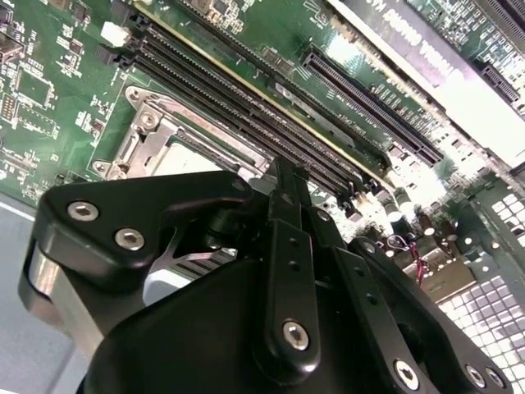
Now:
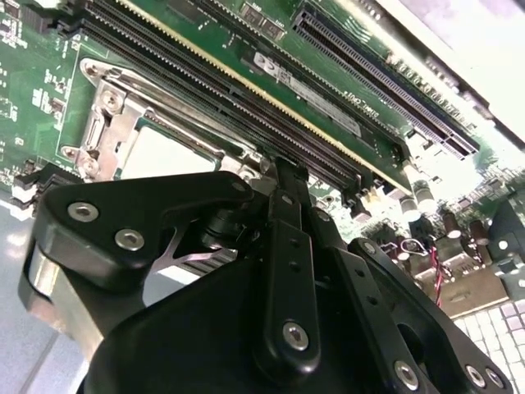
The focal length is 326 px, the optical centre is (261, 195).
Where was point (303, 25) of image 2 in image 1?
[311, 64]
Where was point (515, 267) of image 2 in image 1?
[479, 255]
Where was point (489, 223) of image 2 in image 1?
[455, 223]
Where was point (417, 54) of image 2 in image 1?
[402, 78]
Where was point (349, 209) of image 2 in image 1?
[343, 211]
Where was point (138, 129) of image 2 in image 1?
[168, 145]
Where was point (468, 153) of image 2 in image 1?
[435, 161]
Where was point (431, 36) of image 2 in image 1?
[410, 68]
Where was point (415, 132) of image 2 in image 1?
[394, 146]
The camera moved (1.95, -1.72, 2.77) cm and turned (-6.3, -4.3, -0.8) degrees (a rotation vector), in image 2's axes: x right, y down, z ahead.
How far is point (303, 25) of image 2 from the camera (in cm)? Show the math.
Same point in image 1: (311, 64)
Lens distortion: small
With the camera's turn undone = (311, 64) rotated by (6.3, 4.3, 0.8) degrees = (342, 19)
Parallax in x = 342 - 303 = 39 px
Pixels from centre = 342 - 261 = 81 px
Depth = (focal length * move right - pixels from centre * move ahead) / parallax = (326 * 1.95 - 81 * 2.77) / 39 = (635.7 - 224.37) / 39 = 411.33 / 39 = 10.5 cm
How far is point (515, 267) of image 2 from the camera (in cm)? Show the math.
Same point in image 1: (479, 255)
Lens distortion: small
With the camera's turn undone = (479, 255) rotated by (6.3, 4.3, 0.8) degrees = (512, 224)
Parallax in y = 224 - 267 = -43 px
Pixels from centre = 224 - 195 = 29 px
Depth = (focal length * move down - pixels from centre * move ahead) / parallax = (326 * (-1.72) - 29 * 2.77) / (-43) = (-560.72 - 80.33) / (-43) = -641.05 / (-43) = 14.9 cm
